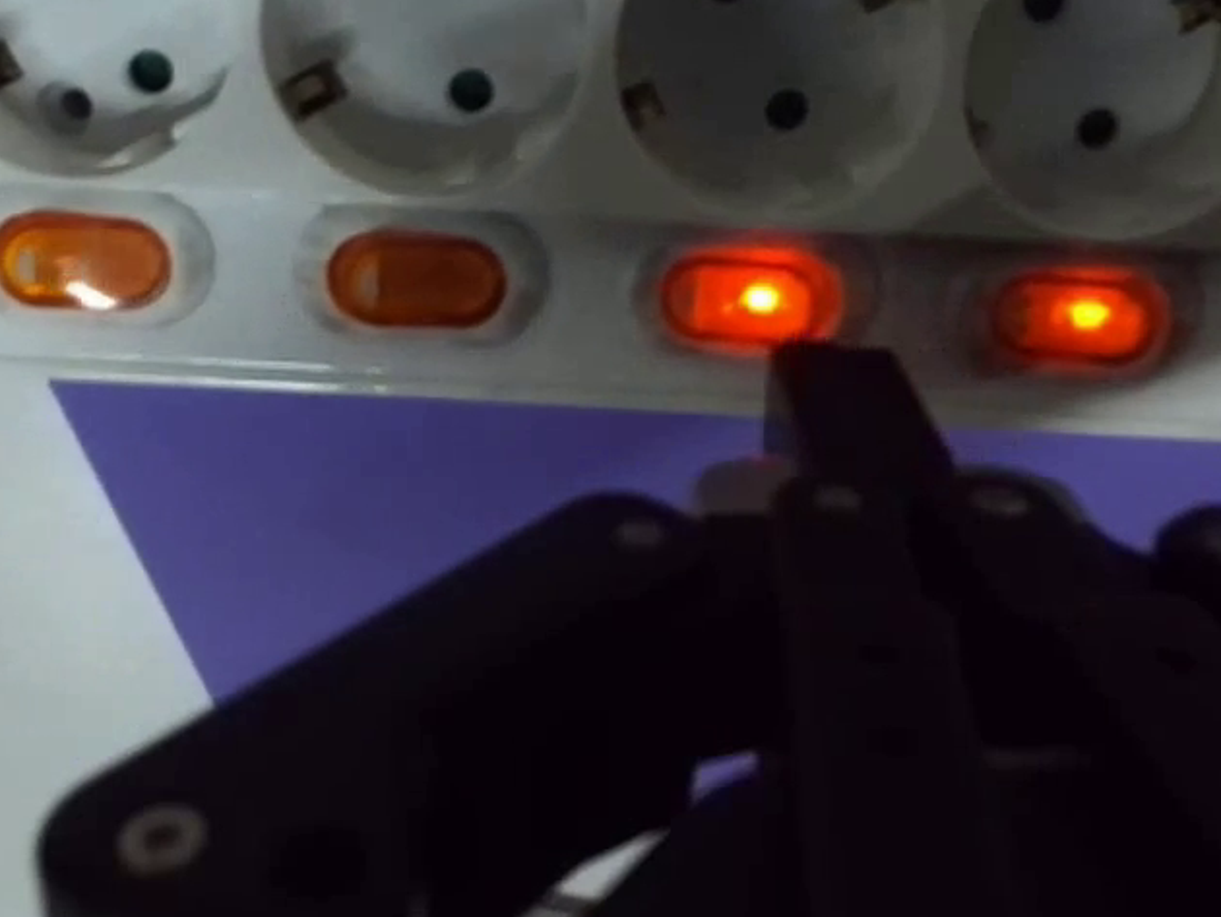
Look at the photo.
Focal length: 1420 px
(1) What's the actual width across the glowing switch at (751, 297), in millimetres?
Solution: 13
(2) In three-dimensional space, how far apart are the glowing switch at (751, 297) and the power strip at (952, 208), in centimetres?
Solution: 2.7
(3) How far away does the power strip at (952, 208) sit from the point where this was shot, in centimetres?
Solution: 17.6
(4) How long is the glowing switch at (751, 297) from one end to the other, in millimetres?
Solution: 23
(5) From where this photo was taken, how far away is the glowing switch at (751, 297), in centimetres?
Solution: 17.8
